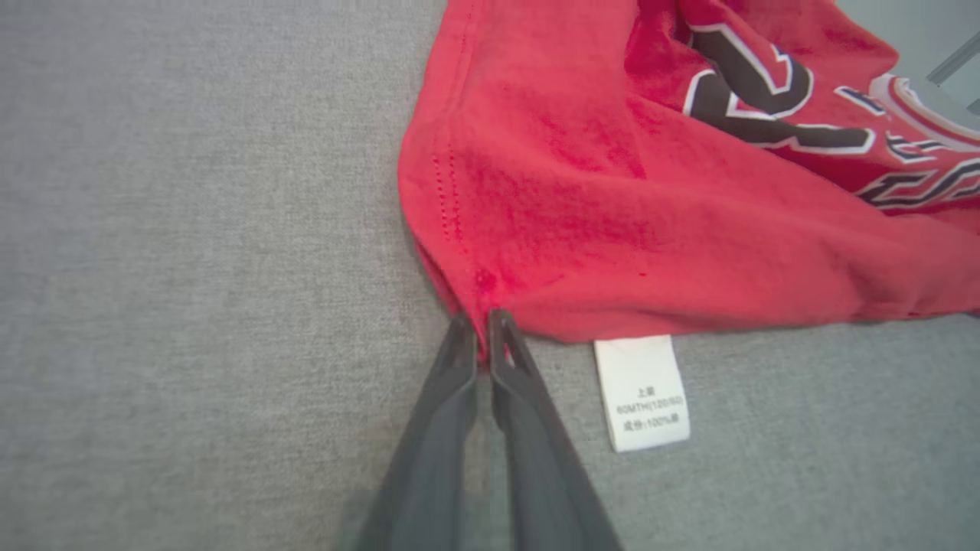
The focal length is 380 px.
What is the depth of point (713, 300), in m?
0.117
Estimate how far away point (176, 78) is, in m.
0.127
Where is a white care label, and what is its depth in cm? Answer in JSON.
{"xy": [643, 392], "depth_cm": 11.1}
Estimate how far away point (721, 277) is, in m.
0.119
